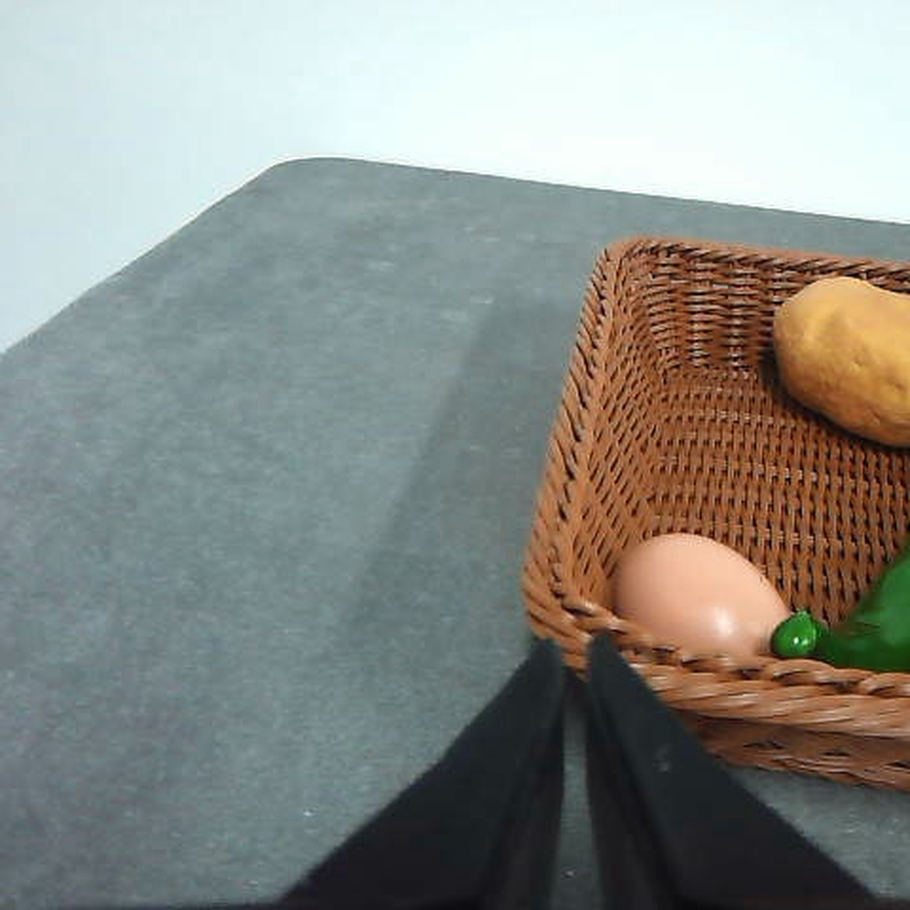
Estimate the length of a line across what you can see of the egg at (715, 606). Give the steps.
Real span: about 4.8 cm
Edges: (623, 559), (771, 636)
Span in the image = sqrt((771 - 623)^2 + (636 - 559)^2) = 167 px
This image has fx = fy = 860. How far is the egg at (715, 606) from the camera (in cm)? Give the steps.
Distance = focal length * real span / span in the image = 860 * 4.8 / 167 = 24.7 cm
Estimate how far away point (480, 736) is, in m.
0.093
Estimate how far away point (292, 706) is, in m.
0.254
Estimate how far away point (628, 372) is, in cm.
35.5
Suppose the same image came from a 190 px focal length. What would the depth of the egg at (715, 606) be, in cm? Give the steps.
Distance = focal length * real span / span in the image = 190 * 4.8 / 167 = 5.5 cm
